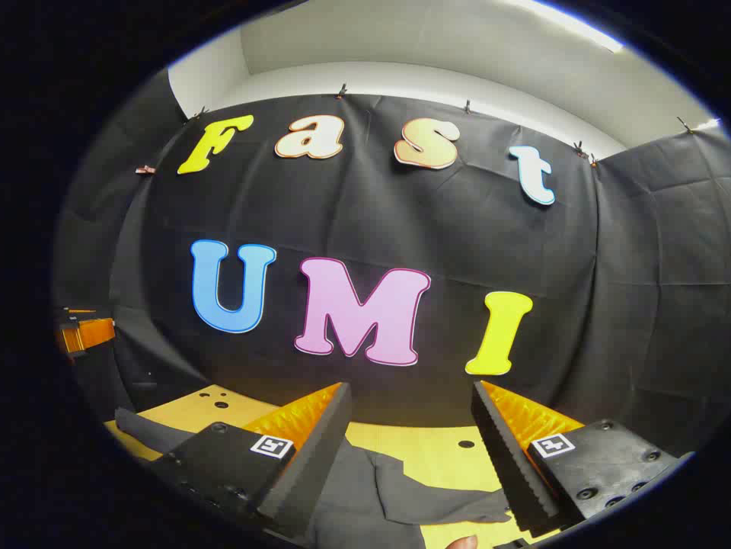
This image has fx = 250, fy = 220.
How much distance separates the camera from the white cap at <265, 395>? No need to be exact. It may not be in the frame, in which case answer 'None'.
None
